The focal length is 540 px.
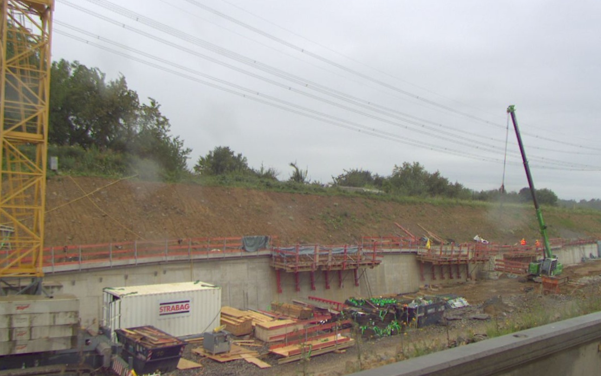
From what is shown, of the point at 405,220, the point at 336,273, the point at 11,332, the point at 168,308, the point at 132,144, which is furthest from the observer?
the point at 405,220

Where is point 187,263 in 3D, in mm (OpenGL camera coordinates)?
(-7950, -5158, -37354)

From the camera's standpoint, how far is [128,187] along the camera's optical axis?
148ft

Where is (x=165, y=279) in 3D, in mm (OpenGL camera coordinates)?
(-9264, -5978, -35953)

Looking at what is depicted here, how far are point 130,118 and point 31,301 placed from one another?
41.2m

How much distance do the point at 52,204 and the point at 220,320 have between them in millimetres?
17574

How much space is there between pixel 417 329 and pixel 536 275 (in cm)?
3159

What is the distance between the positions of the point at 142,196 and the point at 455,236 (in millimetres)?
40403

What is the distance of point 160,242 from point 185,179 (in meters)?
12.9

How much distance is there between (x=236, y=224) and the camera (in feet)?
154

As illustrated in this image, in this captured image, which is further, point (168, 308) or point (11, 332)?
point (168, 308)

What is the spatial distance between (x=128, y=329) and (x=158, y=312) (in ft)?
9.85

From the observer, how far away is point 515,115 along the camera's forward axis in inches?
2025

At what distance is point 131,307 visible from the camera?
26389 mm

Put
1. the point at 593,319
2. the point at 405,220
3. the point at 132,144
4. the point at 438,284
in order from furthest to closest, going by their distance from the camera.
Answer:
the point at 405,220 → the point at 132,144 → the point at 438,284 → the point at 593,319

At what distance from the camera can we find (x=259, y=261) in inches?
1640

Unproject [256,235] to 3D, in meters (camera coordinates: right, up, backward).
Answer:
(-3.38, -3.53, -40.94)

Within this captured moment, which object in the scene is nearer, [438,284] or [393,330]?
[393,330]

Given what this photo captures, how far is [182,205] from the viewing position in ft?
152

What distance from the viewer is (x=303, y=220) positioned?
5331 cm

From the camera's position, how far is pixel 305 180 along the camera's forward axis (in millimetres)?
71664

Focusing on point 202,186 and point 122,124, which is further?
point 122,124

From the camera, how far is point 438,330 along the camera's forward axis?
3247cm
